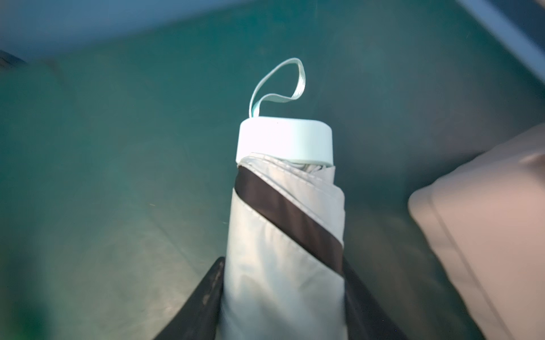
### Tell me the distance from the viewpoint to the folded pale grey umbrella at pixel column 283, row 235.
0.071 m

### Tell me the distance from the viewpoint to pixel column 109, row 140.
0.201 m

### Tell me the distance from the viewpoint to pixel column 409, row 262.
0.194 m

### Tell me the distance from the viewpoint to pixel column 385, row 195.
0.215 m

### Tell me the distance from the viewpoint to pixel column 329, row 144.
0.087 m

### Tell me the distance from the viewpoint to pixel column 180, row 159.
0.203 m

